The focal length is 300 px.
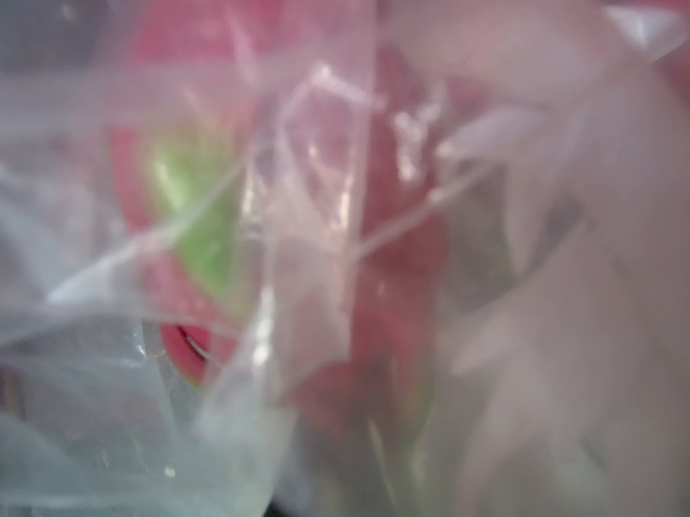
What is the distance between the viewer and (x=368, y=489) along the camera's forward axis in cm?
6.4

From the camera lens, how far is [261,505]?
0.363ft

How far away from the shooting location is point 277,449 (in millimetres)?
135

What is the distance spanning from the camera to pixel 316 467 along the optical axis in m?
0.132

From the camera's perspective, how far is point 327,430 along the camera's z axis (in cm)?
16.0
